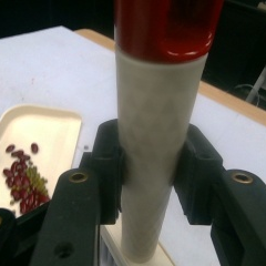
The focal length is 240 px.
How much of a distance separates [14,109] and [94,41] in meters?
0.374

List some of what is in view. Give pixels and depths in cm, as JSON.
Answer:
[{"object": "pan", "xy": [52, 127], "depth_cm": 35.0}, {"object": "beans", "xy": [21, 180], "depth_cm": 27.3}]

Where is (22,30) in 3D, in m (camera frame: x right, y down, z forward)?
(-0.598, -0.557, 1.280)

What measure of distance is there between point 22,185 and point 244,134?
0.357 meters

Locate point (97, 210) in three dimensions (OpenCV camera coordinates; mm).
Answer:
(-9, 19, 60)

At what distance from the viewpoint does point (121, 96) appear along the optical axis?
73 mm

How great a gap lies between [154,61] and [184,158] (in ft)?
0.132

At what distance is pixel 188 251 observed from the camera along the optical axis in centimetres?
25.4

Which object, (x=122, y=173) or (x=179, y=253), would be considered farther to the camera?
(x=179, y=253)

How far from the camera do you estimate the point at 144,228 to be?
11.4 cm

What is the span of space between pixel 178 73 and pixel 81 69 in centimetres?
46.5

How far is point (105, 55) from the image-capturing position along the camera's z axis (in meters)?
0.561

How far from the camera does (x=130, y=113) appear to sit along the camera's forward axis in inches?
2.93

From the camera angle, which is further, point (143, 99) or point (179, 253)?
point (179, 253)

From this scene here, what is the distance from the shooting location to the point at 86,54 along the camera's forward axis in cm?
55.1

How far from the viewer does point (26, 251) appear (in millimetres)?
61

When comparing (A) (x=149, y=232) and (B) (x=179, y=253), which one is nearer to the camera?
(A) (x=149, y=232)

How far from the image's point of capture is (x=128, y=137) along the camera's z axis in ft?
0.263
